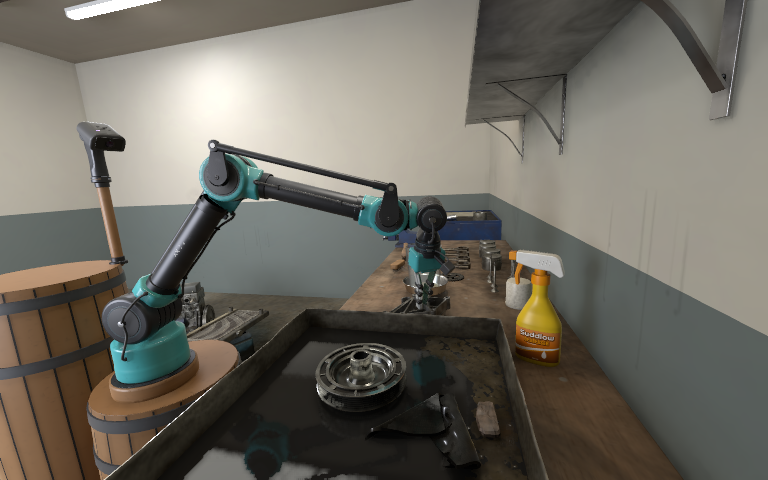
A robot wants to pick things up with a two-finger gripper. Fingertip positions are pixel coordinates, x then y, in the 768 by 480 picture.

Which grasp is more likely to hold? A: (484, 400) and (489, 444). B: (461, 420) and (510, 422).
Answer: A

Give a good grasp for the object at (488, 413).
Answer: [[467, 419], [503, 421]]

